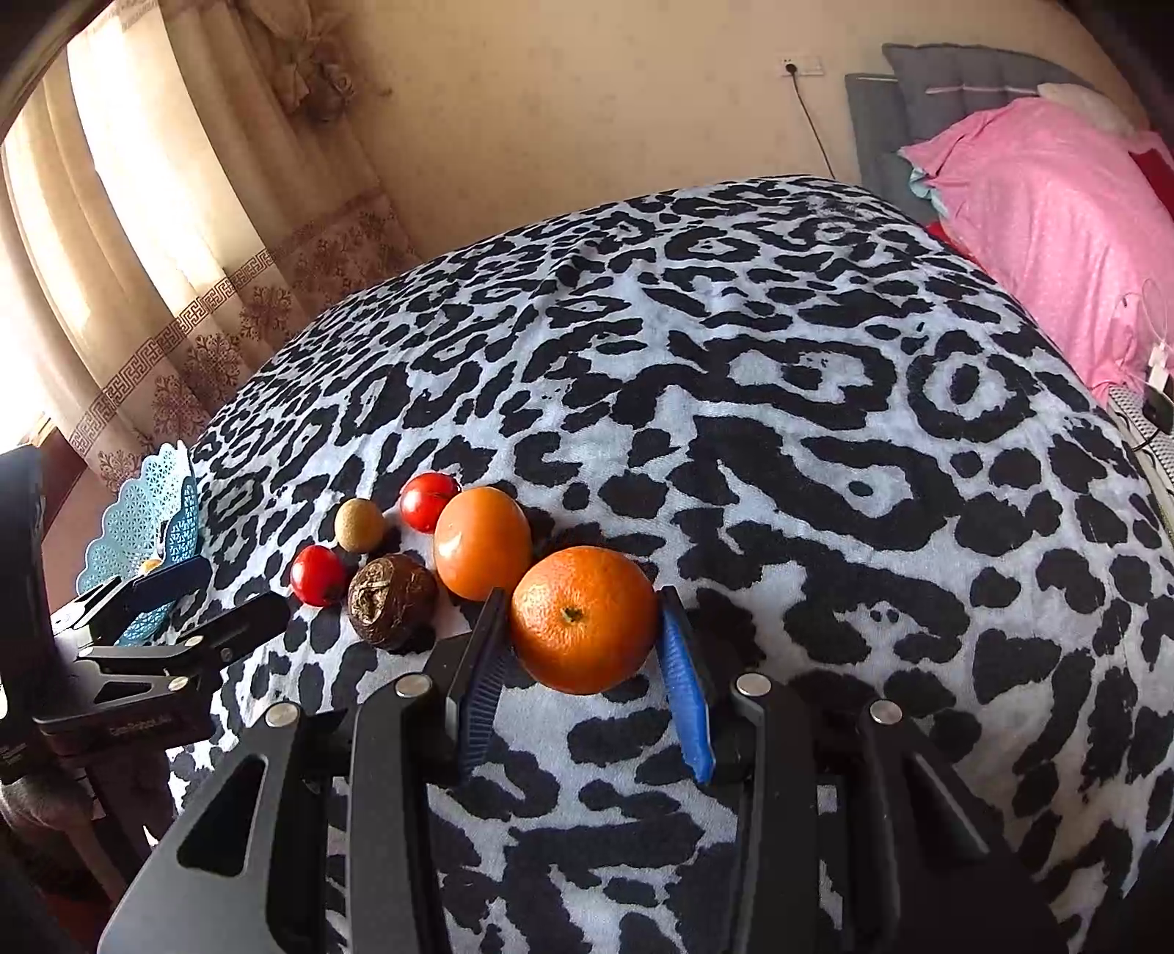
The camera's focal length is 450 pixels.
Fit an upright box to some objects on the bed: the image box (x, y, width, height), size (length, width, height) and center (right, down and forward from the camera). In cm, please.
1. dark brown dried fruit: [346, 553, 91, 98]; [3.6, 3.0, 2.1]; [-7.5, 5.0, 16.0] cm

